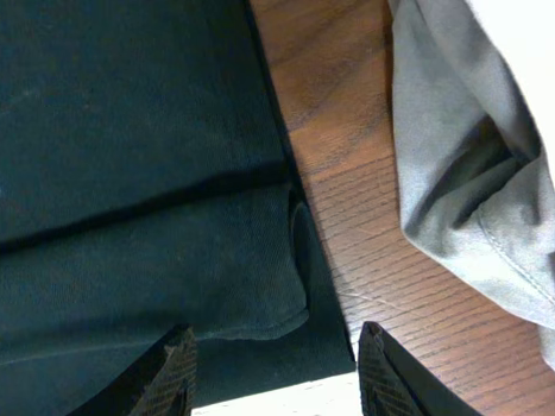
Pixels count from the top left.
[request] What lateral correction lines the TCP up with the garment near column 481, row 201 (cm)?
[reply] Right by 7.1 cm.
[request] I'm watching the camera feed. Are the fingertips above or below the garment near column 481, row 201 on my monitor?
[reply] Below.
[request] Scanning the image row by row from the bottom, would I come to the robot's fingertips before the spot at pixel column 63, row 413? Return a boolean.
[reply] False.
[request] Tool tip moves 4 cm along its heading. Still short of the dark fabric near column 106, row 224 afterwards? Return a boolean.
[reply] True
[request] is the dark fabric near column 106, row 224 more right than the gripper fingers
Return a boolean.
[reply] False
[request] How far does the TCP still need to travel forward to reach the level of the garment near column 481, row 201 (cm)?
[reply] 5.0 cm.
